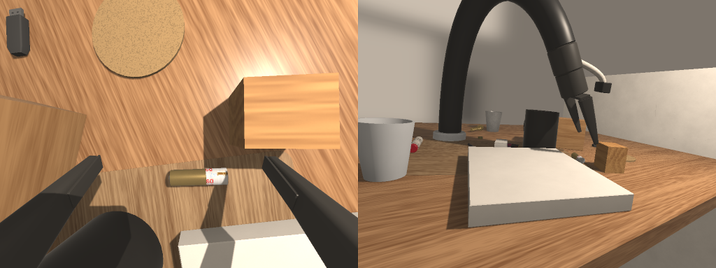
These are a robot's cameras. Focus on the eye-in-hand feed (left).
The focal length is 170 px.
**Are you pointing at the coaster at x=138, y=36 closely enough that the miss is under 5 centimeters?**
no

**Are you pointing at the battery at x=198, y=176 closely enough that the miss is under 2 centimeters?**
no

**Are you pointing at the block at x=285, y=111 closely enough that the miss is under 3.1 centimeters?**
no

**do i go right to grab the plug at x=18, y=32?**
no

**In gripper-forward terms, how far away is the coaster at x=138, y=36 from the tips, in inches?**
around 4.0 inches

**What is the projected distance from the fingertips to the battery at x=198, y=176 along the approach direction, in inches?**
around 1.1 inches

